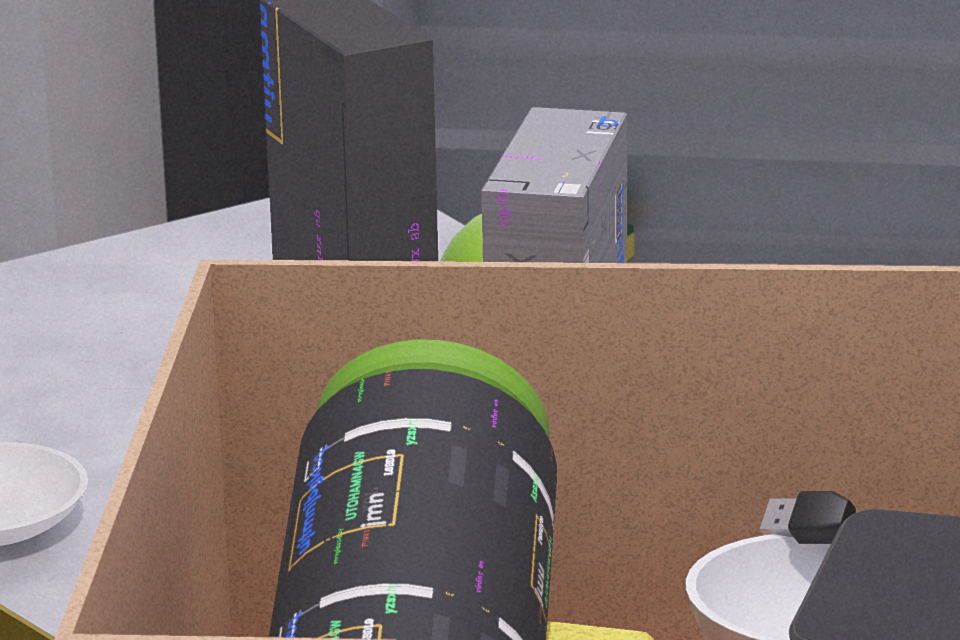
Prompt: I need the actual distance from the plug at (807, 516) to the jar at (421, 503), not the on-screen one.
A: 15.1 cm B: 31.2 cm C: 7.3 cm D: 64.6 cm
Response: A: 15.1 cm

Prompt: Looking at this photo, what's the depth of the jar at (421, 503)?
A: 583.3 cm B: 91.7 cm C: 169.9 cm D: 314.8 cm
Response: B: 91.7 cm

Prompt: What is the depth value of the point at (182, 450)?
A: 101.7 cm B: 51.7 cm C: 13.3 cm D: 26.2 cm
Response: A: 101.7 cm

